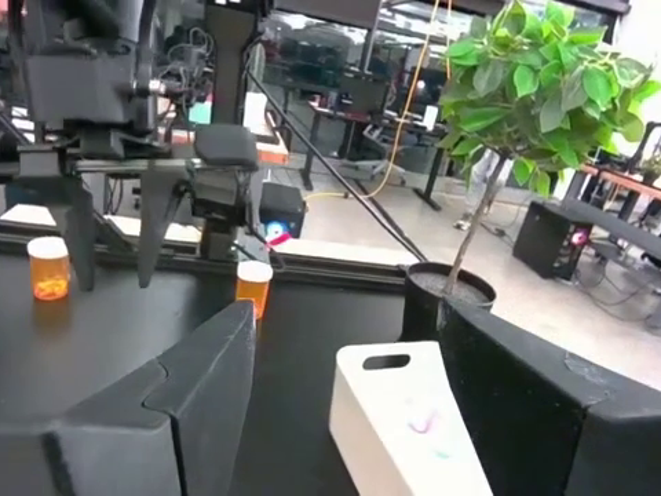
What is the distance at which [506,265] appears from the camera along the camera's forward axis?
11.038 ft

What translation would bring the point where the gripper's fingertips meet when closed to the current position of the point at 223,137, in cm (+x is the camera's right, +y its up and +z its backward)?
(-7.4, 8.8, -16.9)

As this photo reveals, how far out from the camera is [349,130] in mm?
4278

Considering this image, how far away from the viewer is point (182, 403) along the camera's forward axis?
2.38 inches

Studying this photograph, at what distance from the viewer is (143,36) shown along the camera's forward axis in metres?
0.282

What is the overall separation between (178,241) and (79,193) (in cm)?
45.8

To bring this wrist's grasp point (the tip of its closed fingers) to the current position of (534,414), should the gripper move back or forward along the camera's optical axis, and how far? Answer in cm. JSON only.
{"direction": "back", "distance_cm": 4.0}

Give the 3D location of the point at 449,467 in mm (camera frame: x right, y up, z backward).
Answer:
(113, -209, -426)

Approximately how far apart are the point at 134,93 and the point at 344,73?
13.411 feet

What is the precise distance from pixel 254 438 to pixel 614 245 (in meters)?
3.669

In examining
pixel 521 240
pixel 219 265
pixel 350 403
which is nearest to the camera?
pixel 350 403

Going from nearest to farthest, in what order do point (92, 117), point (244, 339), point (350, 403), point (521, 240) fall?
point (244, 339), point (92, 117), point (350, 403), point (521, 240)

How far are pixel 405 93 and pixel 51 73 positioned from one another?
4.312m

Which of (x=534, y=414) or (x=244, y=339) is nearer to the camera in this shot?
(x=534, y=414)

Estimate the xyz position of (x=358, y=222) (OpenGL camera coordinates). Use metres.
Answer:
(0.219, 0.202, -3.543)

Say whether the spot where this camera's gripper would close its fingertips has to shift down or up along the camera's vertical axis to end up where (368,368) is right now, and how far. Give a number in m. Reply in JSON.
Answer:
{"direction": "down", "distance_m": 0.105}

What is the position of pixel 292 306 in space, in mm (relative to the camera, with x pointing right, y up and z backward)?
(-56, -85, -653)

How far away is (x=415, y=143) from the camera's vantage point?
4461 millimetres

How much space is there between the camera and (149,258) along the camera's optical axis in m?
0.283

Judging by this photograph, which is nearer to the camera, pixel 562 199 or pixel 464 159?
pixel 464 159

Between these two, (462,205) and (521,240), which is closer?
(521,240)

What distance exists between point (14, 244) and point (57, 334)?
0.753 ft

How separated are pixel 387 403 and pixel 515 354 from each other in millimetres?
439

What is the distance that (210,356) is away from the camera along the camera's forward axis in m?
0.074

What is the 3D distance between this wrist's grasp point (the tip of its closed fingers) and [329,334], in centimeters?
50.1

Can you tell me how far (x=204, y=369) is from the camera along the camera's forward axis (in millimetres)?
69

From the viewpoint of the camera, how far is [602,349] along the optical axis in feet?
7.938
